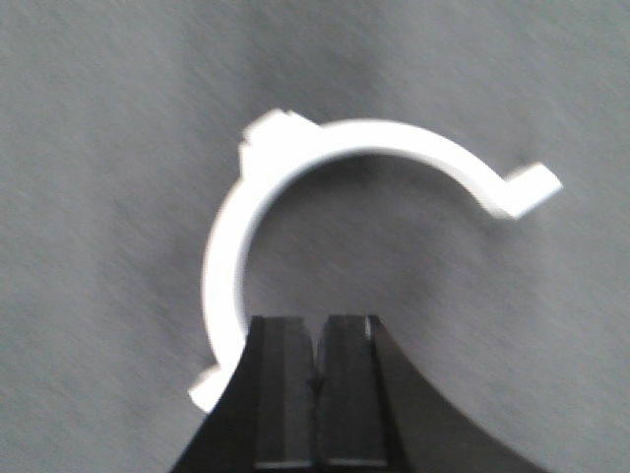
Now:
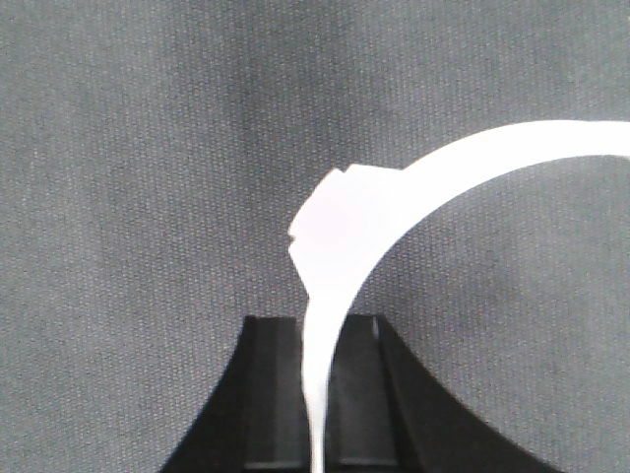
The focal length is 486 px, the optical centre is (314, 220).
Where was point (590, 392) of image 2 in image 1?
[533, 376]
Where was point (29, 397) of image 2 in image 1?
out of view
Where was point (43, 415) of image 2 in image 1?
out of view
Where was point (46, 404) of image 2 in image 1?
out of view
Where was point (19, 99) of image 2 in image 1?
out of view
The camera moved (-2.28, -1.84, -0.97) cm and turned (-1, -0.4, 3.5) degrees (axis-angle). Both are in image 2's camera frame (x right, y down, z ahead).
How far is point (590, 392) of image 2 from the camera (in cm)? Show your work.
In image 1: (533, 376)
Lens distortion: small
With the camera's turn undone = (533, 376) rotated by (1, 0.4, -3.5) degrees = (545, 353)
Parallax in x = 545 - 590 = -45 px
Pixels from centre = 545 - 314 = 231 px
Depth = (focal length × move right - pixels from centre × move ahead) / parallax = (486 × (-2.28) - 231 × (-0.97)) / (-45) = (-1108.08 - (-224.07)) / (-45) = -884.01 / (-45) = 19.6 cm
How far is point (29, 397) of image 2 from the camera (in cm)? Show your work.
In image 1: out of view, so can't triangulate
Depth ≈ 21.6 cm
